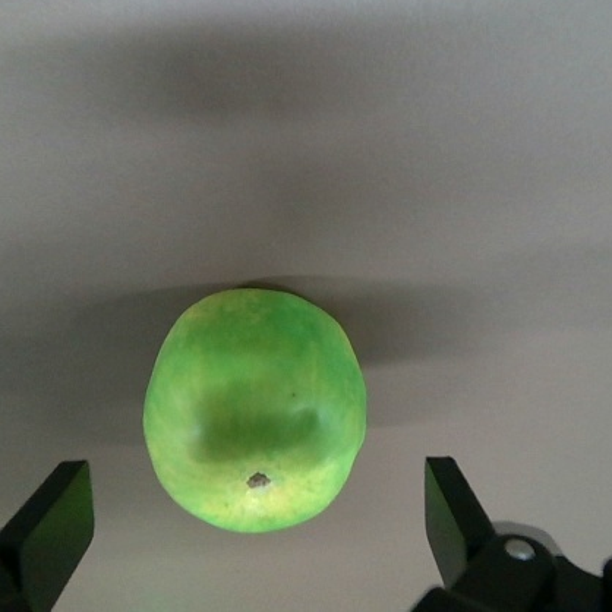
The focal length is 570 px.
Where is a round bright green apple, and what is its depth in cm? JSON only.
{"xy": [255, 406], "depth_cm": 17.5}
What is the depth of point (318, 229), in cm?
21.4
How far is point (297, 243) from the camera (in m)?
0.22
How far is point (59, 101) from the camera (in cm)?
19.4
